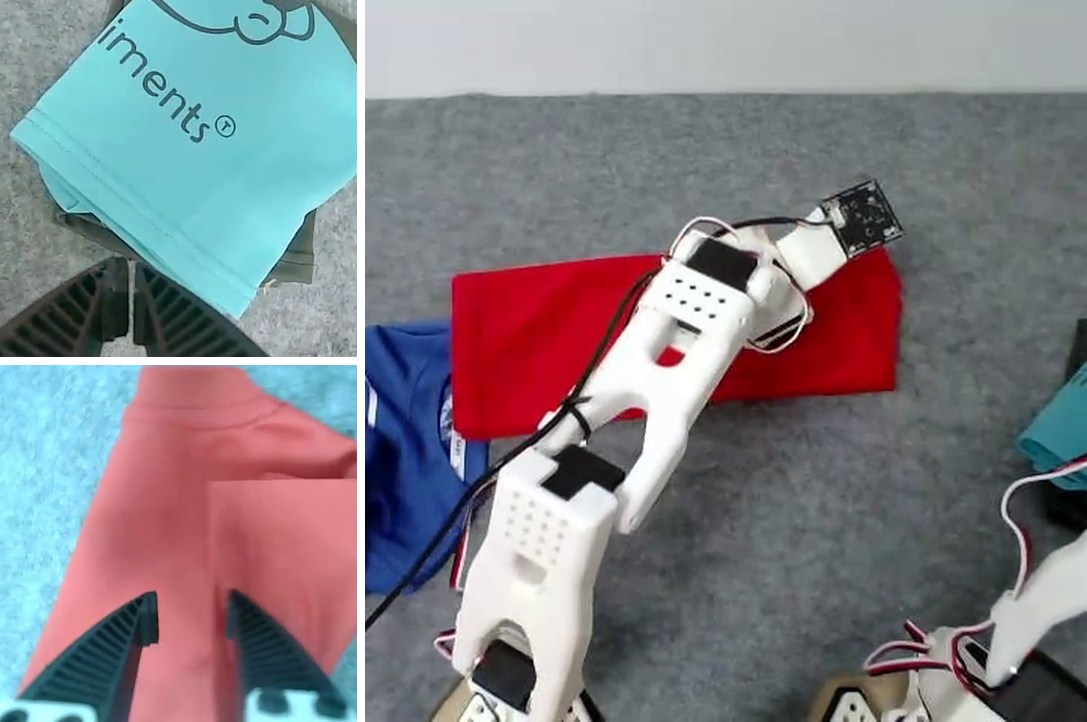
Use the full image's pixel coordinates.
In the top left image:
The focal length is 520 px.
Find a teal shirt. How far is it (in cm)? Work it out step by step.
Pixel: (214, 108)
Edges: (105, 27), (319, 206)
Size in the image = √((319 − 105)² + (206 − 27)²) = 279 px
Real size ≈ 14.2 cm
Depth = focal length × real size / size in the image = 520 × 14.2 / 279 = 26.5 cm
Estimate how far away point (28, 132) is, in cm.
24.1
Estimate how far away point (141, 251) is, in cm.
24.6
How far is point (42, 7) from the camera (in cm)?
28.0
